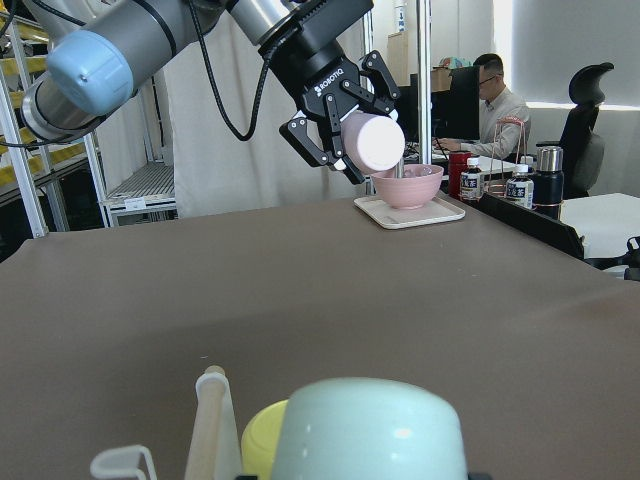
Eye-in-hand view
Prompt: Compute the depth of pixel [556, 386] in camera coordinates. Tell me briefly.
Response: Depth: 516 mm.

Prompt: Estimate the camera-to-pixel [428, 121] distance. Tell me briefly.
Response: Estimated at 1403 mm.

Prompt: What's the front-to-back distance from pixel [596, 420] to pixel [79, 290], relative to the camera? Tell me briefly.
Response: About 455 mm further away.

